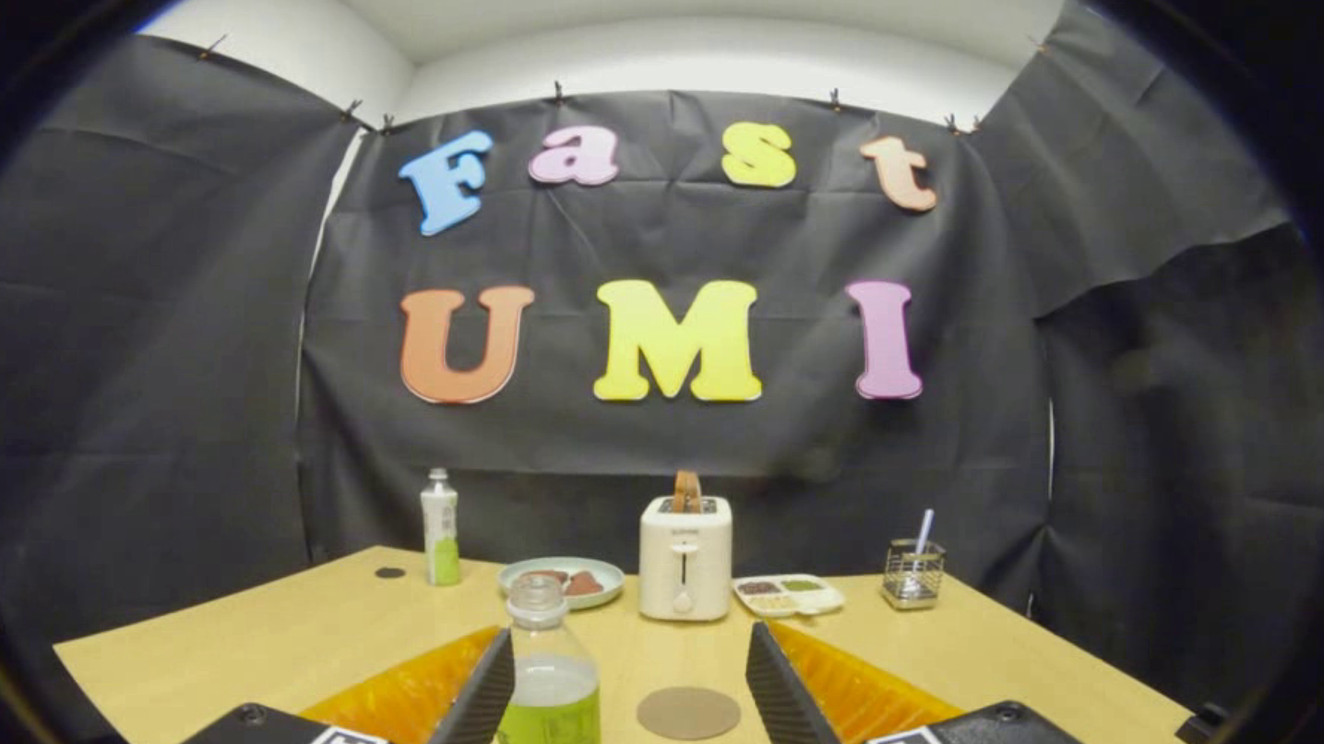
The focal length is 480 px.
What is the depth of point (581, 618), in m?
0.59
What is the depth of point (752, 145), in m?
0.90
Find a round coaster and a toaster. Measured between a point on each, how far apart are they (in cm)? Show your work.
Round coaster: at (688, 713), depth ≈ 34.3 cm
Toaster: at (681, 534), depth ≈ 57.8 cm
Gap in the image plane ≈ 13.3 cm
Depth gap = 57.8 - 34.3 = 23.5 cm
Straight-line distance = sqrt(gap in the image plane^2 + depth gap^2) = sqrt(13.3^2 + 23.5^2) = 27.0 cm
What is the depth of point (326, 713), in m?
0.07
